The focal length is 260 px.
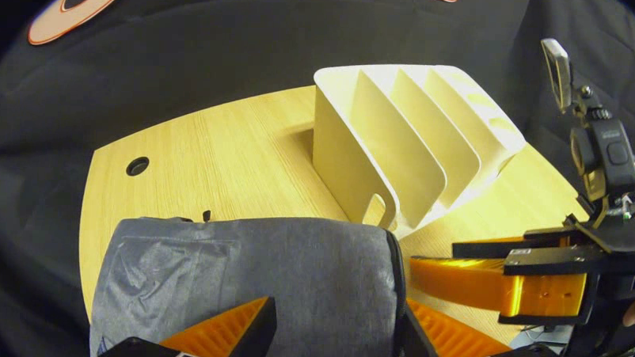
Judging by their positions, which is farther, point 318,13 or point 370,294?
point 318,13

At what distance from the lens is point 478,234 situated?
1.273 feet

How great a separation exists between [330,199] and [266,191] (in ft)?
0.358

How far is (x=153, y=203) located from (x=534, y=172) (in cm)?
93.1

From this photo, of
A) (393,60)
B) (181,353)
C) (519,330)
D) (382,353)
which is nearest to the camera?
(181,353)

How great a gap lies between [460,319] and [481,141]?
330mm

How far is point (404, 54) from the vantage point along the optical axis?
0.581 meters

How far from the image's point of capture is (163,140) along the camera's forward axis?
511 mm

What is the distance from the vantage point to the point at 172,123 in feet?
1.799

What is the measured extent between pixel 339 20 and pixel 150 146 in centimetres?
55.3

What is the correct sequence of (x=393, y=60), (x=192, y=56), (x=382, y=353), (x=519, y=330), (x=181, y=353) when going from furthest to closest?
(x=393, y=60), (x=192, y=56), (x=519, y=330), (x=382, y=353), (x=181, y=353)

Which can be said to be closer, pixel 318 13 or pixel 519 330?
pixel 519 330

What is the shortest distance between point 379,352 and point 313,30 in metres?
0.657

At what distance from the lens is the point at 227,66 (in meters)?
0.497

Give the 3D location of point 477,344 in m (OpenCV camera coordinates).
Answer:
(0.073, 0.085, 0.074)

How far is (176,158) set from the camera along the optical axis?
46.9 cm

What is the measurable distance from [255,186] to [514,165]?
654 millimetres

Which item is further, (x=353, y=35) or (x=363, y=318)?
(x=353, y=35)

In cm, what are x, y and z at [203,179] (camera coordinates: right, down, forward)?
(-20.9, -0.2, 43.3)

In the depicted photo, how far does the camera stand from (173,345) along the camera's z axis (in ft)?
0.255

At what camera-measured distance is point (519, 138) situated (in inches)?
12.47

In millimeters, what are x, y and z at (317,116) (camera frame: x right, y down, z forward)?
(0, -103, 361)

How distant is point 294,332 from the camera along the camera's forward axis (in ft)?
0.436
